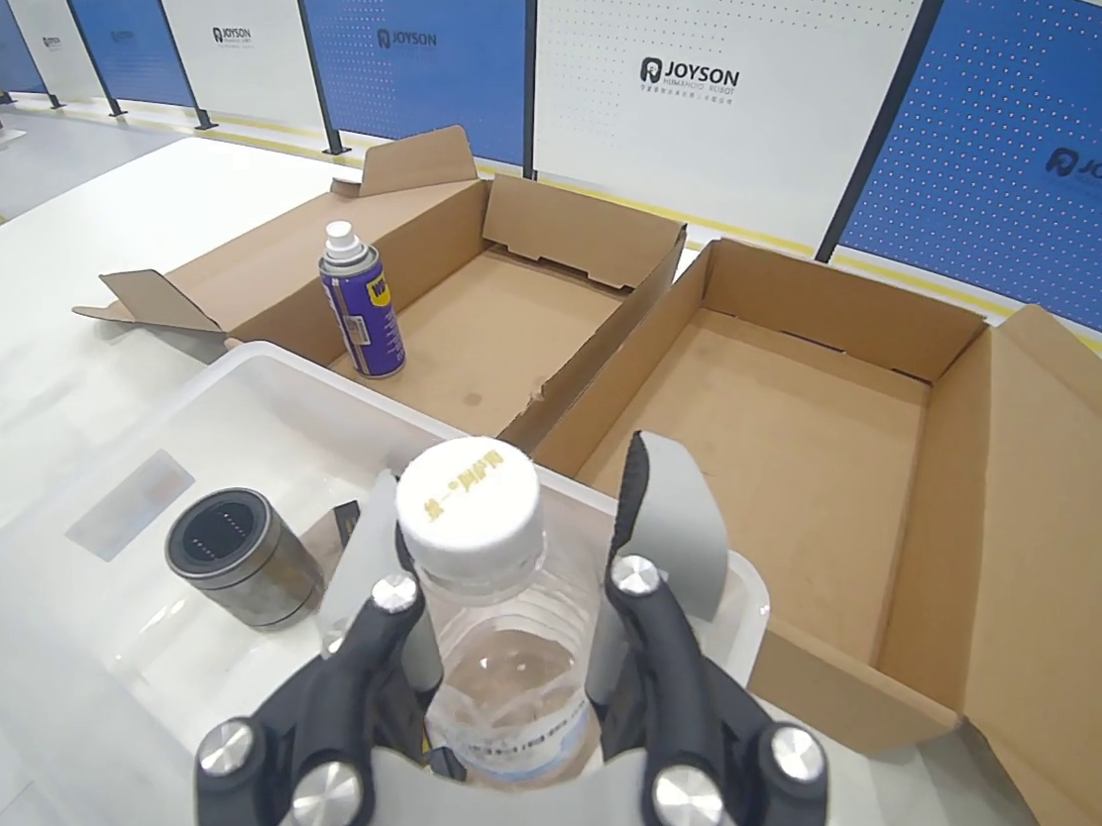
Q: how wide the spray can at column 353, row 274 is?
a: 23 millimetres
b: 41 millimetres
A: b
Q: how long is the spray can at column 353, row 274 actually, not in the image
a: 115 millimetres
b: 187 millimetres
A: a
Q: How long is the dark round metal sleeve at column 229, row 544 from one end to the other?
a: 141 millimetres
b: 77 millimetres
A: b
